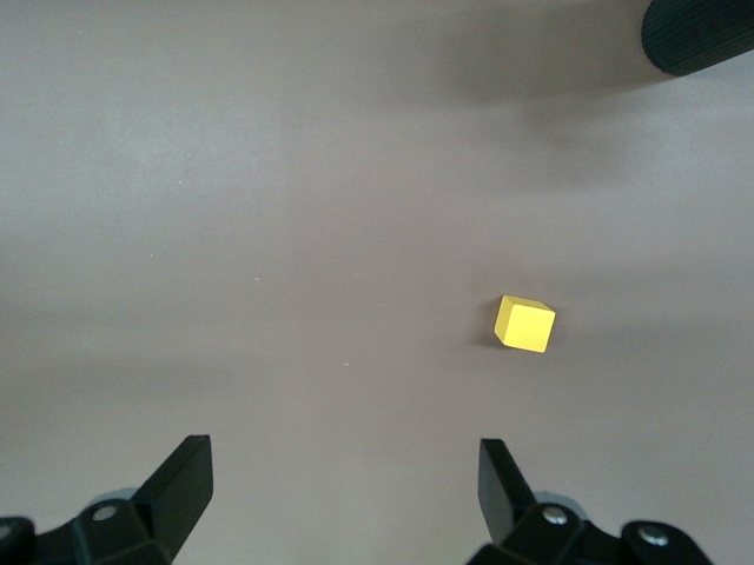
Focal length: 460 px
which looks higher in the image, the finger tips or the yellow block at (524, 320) The yellow block at (524, 320).
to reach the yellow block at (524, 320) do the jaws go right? Yes.
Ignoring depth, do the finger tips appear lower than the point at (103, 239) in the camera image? Yes.
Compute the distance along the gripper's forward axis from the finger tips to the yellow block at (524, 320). 0.345m.
